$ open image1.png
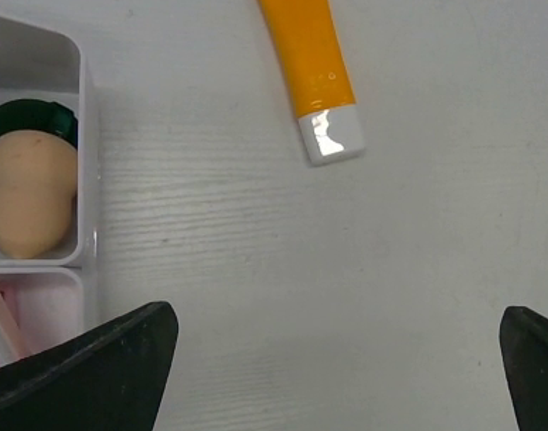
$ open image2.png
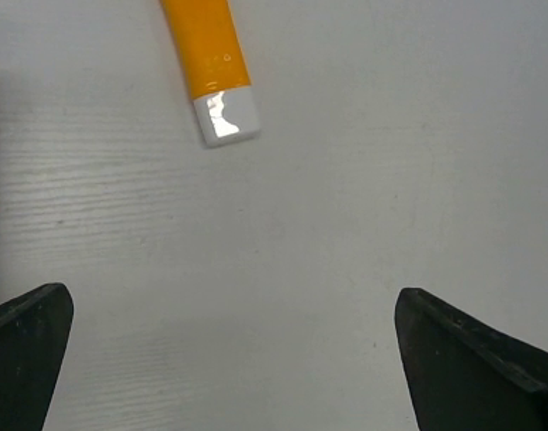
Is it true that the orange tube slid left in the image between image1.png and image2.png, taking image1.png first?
Yes
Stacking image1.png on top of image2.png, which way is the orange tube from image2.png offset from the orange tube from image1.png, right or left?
Left
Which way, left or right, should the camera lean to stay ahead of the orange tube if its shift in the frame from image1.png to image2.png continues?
Left
